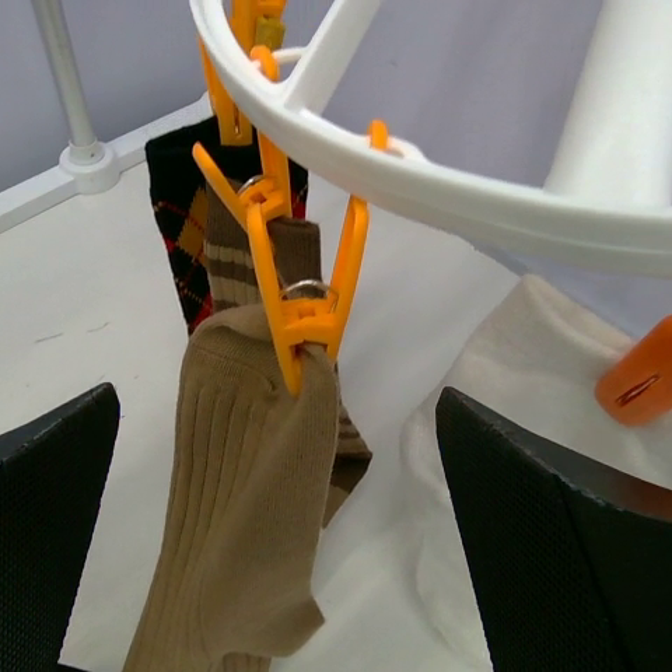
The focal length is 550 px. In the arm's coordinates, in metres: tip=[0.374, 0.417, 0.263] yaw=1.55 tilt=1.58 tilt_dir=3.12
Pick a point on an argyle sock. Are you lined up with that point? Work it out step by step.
Argyle sock: pixel (175, 178)
Spot straight below the gripper: (262, 622)
Error right in the image ≈ -0.045 m
Error up in the image ≈ 0.124 m
Image right, in the arm's axes = (cos(yaw), sin(yaw)) = (cos(1.55), sin(1.55)) = (0.021, 1.000)
Image up, in the arm's axes = (-sin(yaw), cos(yaw)) = (-1.000, 0.021)
Move = error right × image right + error up × image up = -0.045 × (0.021, 1.000) + 0.124 × (-1.000, 0.021) = (-0.125, -0.042) m
New position = tip + move = (0.374, 0.417) + (-0.125, -0.042) = (0.249, 0.375) m
Length of the move = √((-0.125)² + (-0.042)²) = 0.132 m
Lined up (within 0.02 m)? 0.132 ≥ 0.02, so no
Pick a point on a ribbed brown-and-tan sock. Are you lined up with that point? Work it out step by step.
Ribbed brown-and-tan sock: pixel (293, 237)
Spot straight below the gripper: (262, 622)
Error right in the image ≈ 0.007 m
Error up in the image ≈ 0.071 m
Image right, in the arm's axes = (cos(yaw), sin(yaw)) = (cos(1.55), sin(1.55)) = (0.021, 1.000)
Image up, in the arm's axes = (-sin(yaw), cos(yaw)) = (-1.000, 0.021)
Move = error right × image right + error up × image up = 0.007 × (0.021, 1.000) + 0.071 × (-1.000, 0.021) = (-0.071, 0.008) m
New position = tip + move = (0.374, 0.417) + (-0.071, 0.008) = (0.303, 0.425) m
Length of the move = √((-0.071)² + 0.008²) = 0.071 m
Lined up (within 0.02 m)? 0.071 ≥ 0.02, so no
